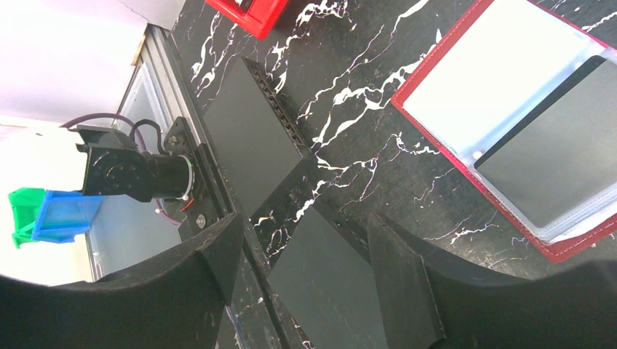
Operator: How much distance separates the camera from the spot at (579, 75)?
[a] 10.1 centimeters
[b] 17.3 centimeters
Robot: b
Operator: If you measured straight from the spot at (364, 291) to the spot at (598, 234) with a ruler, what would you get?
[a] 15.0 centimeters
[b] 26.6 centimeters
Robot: a
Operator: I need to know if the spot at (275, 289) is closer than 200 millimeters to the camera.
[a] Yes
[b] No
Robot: b
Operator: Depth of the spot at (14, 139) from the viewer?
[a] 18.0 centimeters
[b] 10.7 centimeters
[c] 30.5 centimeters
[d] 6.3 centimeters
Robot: c
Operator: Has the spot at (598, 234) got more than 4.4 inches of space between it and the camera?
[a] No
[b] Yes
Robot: b
